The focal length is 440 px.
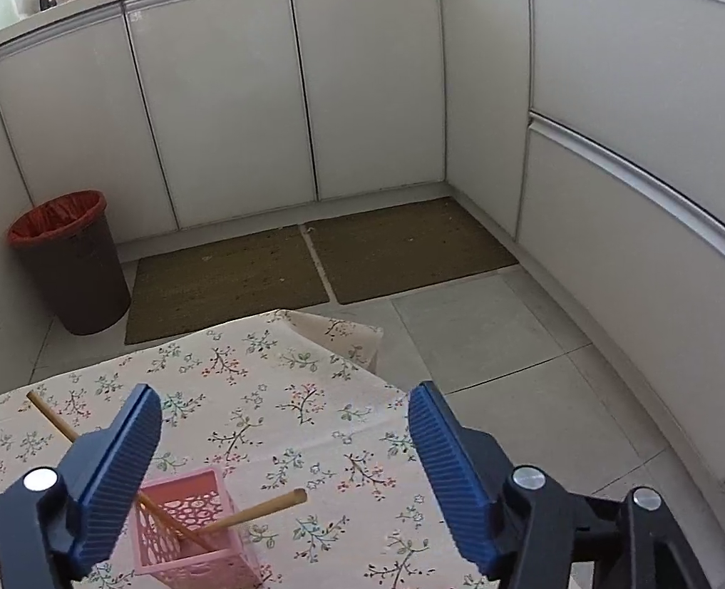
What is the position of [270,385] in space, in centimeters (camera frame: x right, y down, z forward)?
(-10.3, 10.4, 48.5)

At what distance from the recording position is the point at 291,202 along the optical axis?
1.214m

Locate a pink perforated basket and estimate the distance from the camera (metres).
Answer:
(194, 530), 0.284 metres

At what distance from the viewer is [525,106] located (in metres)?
0.828

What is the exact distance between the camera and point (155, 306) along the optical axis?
101.7 cm

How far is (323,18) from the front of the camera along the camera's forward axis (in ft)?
3.030

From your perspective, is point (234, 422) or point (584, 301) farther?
point (584, 301)

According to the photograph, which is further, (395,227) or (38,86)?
(395,227)

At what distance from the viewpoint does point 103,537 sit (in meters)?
0.065

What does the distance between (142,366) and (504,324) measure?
730 mm

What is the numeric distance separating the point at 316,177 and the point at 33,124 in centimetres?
79.3

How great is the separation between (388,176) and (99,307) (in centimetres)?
87.4

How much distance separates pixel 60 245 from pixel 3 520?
3.068ft

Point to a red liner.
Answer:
(58,219)

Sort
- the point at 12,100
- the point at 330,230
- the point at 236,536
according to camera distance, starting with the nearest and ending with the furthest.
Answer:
1. the point at 236,536
2. the point at 12,100
3. the point at 330,230

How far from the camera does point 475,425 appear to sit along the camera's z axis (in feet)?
2.411

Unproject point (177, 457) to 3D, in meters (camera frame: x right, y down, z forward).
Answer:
(-0.187, 0.172, 0.405)

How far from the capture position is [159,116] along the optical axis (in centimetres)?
94.0

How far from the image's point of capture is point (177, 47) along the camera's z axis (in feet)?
2.805

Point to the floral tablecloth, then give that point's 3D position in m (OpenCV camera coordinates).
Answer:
(351, 431), at (-0.008, 0.140, 0.437)
